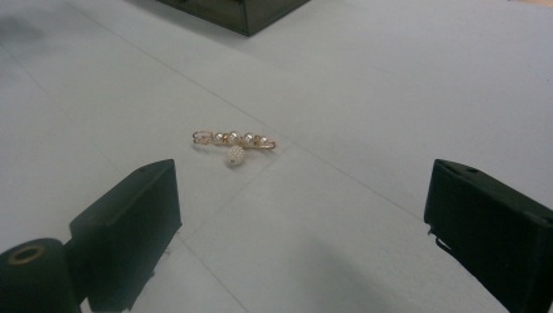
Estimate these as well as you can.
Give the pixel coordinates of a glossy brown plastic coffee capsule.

glossy brown plastic coffee capsule not found

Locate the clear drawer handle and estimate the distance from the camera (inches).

clear drawer handle not found

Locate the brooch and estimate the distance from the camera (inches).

(234, 142), 7.4 in

